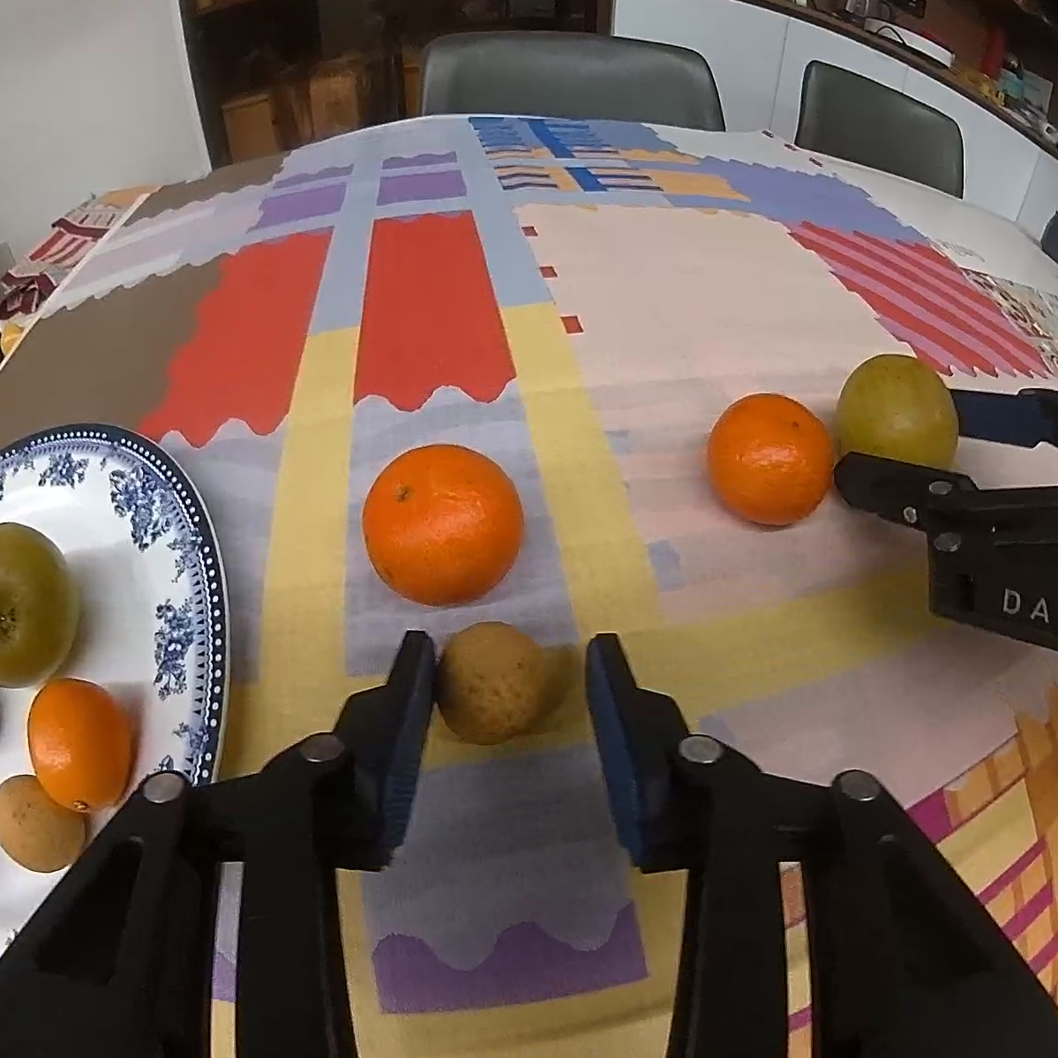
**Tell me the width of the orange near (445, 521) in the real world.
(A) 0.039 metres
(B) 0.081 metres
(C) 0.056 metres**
(A) 0.039 metres

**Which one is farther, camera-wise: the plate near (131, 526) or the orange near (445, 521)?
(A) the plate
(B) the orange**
(A) the plate

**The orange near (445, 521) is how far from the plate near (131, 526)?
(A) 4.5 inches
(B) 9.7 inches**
(A) 4.5 inches

